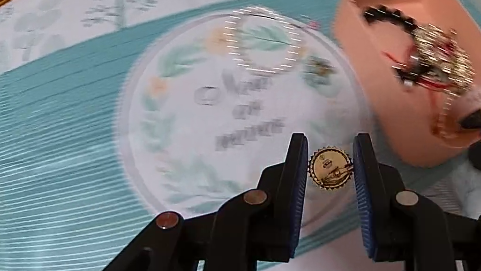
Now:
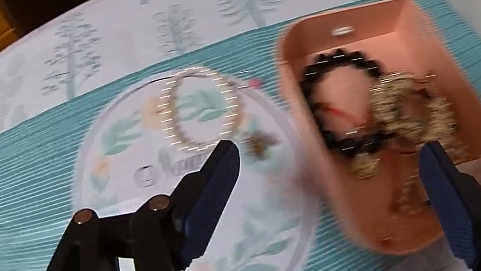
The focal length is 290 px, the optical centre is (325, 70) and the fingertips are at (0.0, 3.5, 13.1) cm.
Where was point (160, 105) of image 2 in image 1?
[225, 34]
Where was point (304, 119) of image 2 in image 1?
[370, 48]
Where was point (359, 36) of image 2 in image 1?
out of view
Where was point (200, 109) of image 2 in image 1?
[265, 41]
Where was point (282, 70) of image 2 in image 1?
[344, 12]
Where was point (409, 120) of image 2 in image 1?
[442, 59]
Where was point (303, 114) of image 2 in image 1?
[369, 44]
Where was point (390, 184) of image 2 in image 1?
[429, 110]
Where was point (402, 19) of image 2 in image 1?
out of view
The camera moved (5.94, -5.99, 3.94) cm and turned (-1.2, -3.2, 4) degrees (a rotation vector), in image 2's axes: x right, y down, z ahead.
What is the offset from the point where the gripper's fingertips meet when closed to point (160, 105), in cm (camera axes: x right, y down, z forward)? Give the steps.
Match in image 1: (225, 34)
Lens distortion: too large to triangulate
Estimated depth ≈ 21.4 cm
Right of the camera ≈ -13.9 cm
Down from the camera ≈ 2.9 cm
From the fingertips = (right, down, depth) − fingertips = (-13.9, 2.9, 21.4) − (0.0, 3.5, 13.1) = (-13.9, -0.6, 8.3) cm
Is that point where the fingertips would close? no
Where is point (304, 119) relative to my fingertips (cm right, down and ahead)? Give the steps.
Match in image 1: (370, 48)
Lens distortion: small
With the camera's turn undone = (370, 48) rotated by (1.2, 3.2, -4) degrees = (385, 38)
Disparity in x = 385 − 304 = 81 px
Pixels from centre = 385 − 325 = 60 px
Depth = (focal length × move right − pixels from centre × move ahead) ÷ disparity = (290 × 5.94 − 60 × 3.94) ÷ 81 = (1722.6 − 236.4) ÷ 81 = 1486.2 ÷ 81 = 18.3 cm
Right of the camera = (x − centre x) × depth ÷ focal length = (304 − 325) × 18.3 ÷ 290 = -1.3 cm
Down from the camera = (y − centre y) × depth ÷ focal length = (119 − 70) × 18.3 ÷ 290 = 3.1 cm
From the fingertips = (right, down, depth) − fingertips = (-1.3, 3.1, 18.3) − (0.0, 3.5, 13.1) = (-1.3, -0.4, 5.2) cm
Is that point where the fingertips would close? no
